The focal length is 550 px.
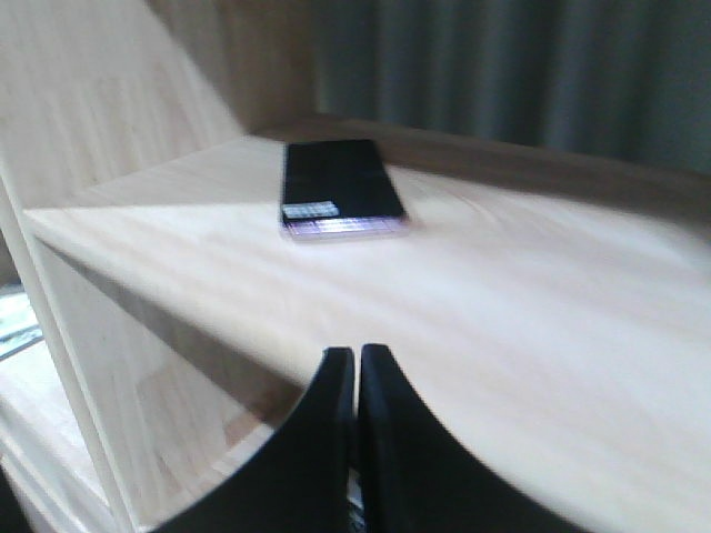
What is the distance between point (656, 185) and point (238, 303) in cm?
28.4

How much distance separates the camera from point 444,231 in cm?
32.3

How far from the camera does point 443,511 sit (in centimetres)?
6.1

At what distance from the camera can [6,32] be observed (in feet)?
1.085

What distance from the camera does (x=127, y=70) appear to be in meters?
0.399

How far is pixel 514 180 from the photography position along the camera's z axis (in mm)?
388

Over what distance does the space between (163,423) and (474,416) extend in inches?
16.12

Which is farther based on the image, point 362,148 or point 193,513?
point 362,148

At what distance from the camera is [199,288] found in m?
0.285

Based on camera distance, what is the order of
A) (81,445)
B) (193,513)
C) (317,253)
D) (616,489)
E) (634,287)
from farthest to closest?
(81,445), (317,253), (634,287), (616,489), (193,513)

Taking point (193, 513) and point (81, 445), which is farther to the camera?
point (81, 445)

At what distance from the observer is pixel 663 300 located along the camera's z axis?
0.251 m

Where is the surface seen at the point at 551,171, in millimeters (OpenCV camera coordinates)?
(143, -61, 400)

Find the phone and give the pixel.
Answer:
(337,185)

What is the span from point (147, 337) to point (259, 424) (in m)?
0.212

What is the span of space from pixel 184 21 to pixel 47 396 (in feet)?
1.725

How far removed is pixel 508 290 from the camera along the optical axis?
26.4 cm

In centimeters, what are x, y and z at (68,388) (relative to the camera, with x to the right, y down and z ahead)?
(-23.9, 11.1, 46.0)
